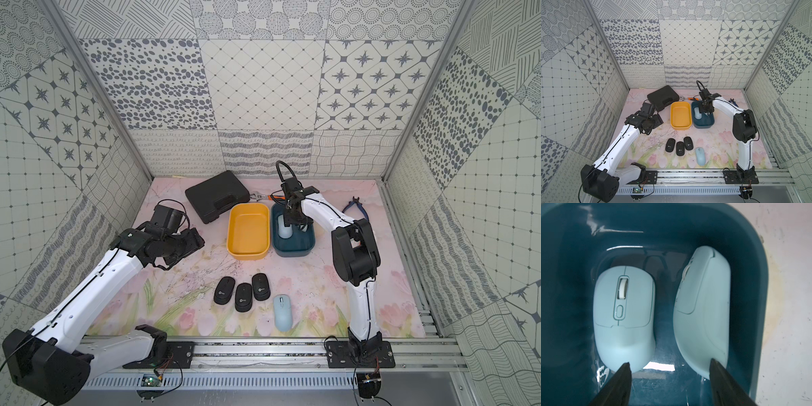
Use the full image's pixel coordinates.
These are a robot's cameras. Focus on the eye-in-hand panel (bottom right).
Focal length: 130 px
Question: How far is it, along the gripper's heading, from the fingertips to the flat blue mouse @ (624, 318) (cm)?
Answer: 2.9 cm

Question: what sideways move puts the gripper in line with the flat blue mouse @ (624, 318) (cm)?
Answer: Left by 3.9 cm

